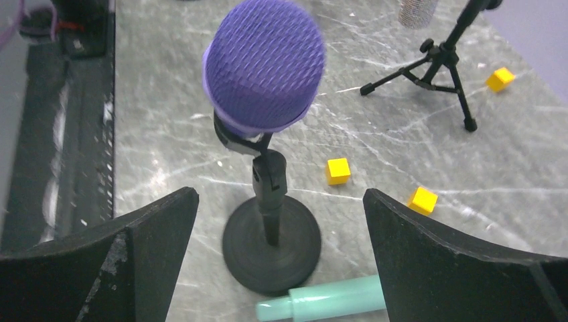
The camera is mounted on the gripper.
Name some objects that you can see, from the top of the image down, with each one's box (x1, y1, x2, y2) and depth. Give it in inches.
- black microphone stand: [360, 0, 502, 132], 15.7 in
- purple microphone: [202, 0, 325, 138], 3.9 in
- yellow cube: [486, 67, 515, 93], 18.4 in
- black microphone stand: [214, 115, 322, 296], 12.6 in
- yellow cube: [326, 158, 350, 185], 14.4 in
- yellow cube: [408, 187, 438, 216], 13.9 in

